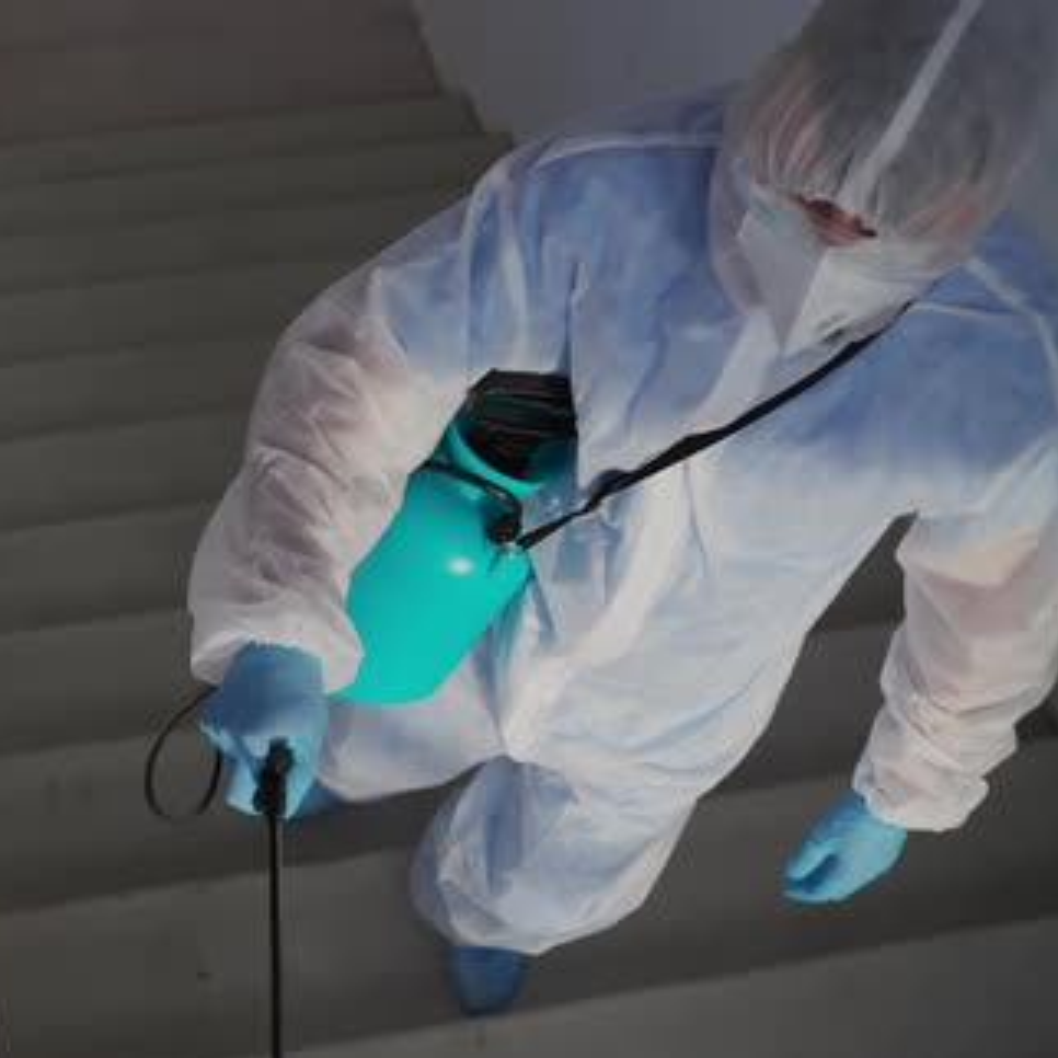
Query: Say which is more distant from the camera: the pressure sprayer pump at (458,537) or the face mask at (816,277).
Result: the pressure sprayer pump
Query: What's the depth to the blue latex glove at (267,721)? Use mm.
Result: approximately 2456 mm
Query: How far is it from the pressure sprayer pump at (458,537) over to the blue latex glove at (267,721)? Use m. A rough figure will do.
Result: approximately 0.30 m
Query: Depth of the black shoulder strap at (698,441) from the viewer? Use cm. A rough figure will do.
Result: approximately 239 cm
